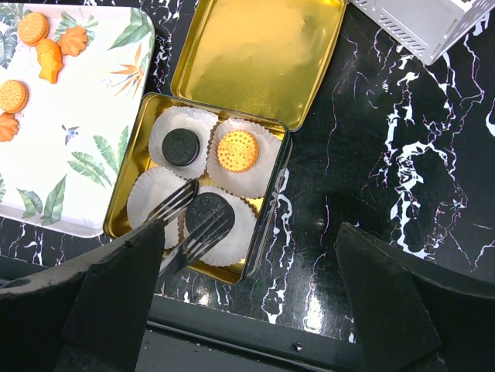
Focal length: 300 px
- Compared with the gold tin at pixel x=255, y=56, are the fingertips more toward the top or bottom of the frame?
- The fingertips are closer to the bottom edge than the gold tin at pixel x=255, y=56.
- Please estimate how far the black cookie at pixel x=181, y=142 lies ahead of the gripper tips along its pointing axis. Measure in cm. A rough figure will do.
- The fingertips would draw level with the black cookie at pixel x=181, y=142 after a forward move of 19 centimetres.
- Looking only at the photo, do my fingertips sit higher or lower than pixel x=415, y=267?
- The fingertips are higher in the photo.
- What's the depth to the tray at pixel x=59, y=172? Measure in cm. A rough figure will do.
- The depth of the tray at pixel x=59, y=172 is 41 centimetres.
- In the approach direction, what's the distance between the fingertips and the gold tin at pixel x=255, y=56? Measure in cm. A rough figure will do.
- Looking down the gripper's axis, the fingertips are behind the gold tin at pixel x=255, y=56 by 27 centimetres.
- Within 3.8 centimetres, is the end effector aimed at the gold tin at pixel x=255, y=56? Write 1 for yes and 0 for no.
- 0
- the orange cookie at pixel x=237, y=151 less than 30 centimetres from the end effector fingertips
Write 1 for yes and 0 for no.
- 1
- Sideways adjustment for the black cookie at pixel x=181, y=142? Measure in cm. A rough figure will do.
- The sideways correction needed to align the end effector with the black cookie at pixel x=181, y=142 is 8 centimetres left.
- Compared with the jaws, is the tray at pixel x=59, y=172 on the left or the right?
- Horizontally, the tray at pixel x=59, y=172 is offset from the gripper to the left.
